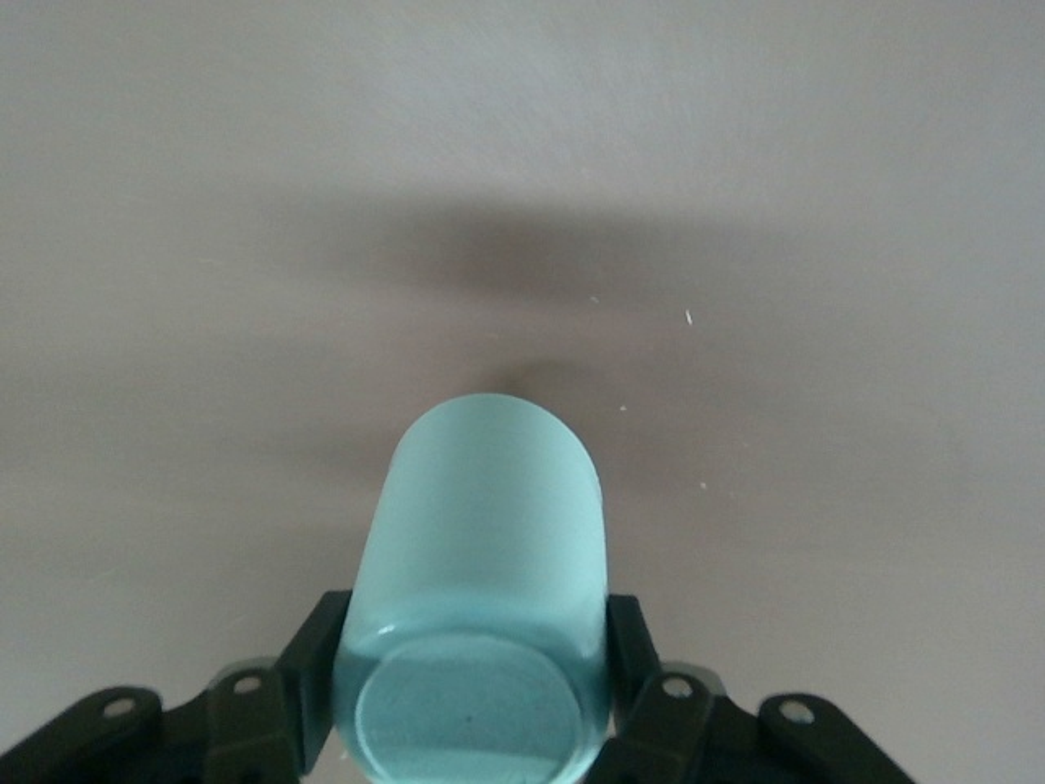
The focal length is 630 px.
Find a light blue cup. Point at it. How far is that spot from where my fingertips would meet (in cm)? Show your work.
Where the fingertips would meet: pixel (485, 624), depth ≈ 16.4 cm
Light blue cup: pixel (469, 670), depth ≈ 12.5 cm
Ahead = object depth - fingertip depth = 12.5 - 16.4 = -3.9 cm
Right of the fingertips ≈ -0.1 cm
Down from the fingertips ≈ -0.5 cm
Distance = sqrt(ahead^2 + right^2 + down^2) = sqrt((-3.9)^2 + (-0.1)^2 + (-0.5)^2) = 3.9 cm
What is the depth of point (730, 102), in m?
0.23
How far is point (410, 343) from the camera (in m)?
0.27
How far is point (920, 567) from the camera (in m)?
0.31
